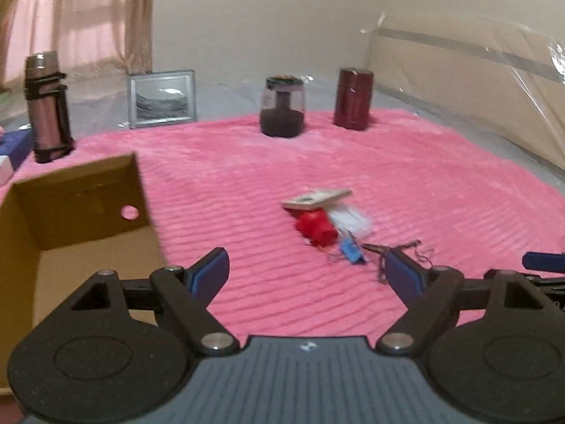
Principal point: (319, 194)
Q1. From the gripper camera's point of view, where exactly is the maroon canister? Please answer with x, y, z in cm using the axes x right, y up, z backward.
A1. (13.9, 23.7, -90.6)

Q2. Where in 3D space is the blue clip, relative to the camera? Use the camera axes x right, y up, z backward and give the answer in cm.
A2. (6.0, -10.4, -42.2)

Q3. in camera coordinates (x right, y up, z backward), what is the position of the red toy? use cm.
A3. (1.2, -7.4, -44.1)

